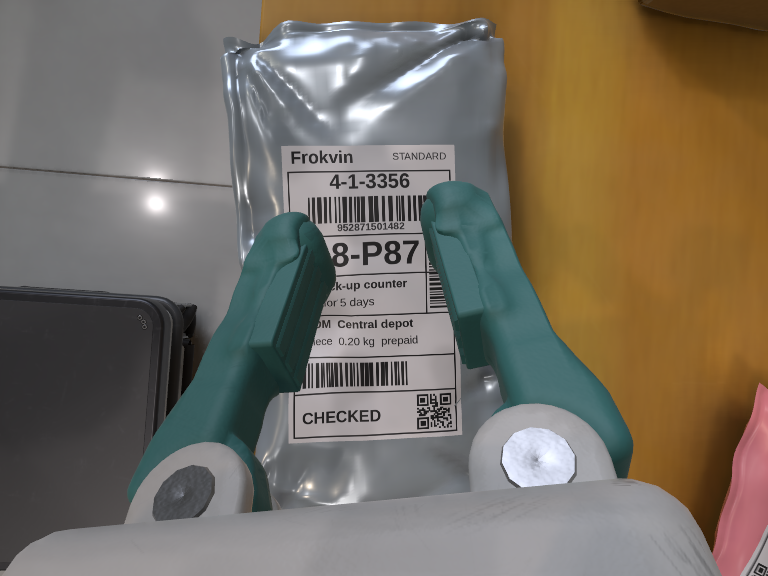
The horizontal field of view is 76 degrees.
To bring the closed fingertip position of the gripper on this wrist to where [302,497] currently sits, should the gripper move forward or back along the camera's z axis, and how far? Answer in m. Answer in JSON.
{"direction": "forward", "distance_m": 0.095}

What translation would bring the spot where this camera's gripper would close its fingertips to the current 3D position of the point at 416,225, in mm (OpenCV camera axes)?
(16, -15, 97)

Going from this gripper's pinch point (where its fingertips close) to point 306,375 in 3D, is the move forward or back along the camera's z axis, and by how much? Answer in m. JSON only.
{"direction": "forward", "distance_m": 0.096}

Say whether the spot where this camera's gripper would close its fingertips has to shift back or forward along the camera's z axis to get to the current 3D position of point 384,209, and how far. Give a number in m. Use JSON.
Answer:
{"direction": "forward", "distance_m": 0.096}

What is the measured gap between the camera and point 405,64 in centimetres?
22.2

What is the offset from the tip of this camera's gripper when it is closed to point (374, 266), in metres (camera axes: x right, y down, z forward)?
(-0.002, 0.003, 0.096)

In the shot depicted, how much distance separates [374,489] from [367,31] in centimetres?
20.6

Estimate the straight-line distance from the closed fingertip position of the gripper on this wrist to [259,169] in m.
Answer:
0.115

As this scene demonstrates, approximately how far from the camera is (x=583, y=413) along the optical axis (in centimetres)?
6.9

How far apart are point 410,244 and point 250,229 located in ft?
0.239

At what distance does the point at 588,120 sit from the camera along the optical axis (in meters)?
0.261

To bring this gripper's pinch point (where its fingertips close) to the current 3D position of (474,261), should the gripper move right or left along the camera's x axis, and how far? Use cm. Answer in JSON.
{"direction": "right", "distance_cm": 2.0}

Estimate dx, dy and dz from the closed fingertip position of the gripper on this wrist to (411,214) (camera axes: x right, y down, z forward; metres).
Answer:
(0.014, -0.020, 0.097)

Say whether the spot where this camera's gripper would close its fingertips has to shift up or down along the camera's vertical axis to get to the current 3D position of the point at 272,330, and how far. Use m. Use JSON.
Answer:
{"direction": "down", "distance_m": 0.021}

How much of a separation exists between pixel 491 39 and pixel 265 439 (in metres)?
0.210

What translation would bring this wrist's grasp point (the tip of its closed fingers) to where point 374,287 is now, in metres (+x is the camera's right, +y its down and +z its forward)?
(-0.002, 0.012, 0.096)

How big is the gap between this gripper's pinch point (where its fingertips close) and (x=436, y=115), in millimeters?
120

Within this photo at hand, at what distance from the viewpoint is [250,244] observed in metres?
0.221

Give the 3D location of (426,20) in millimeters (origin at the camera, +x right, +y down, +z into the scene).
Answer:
(22, -138, 254)

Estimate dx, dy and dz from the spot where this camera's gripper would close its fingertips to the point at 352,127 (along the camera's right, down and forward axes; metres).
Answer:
(-0.012, -0.059, 0.095)
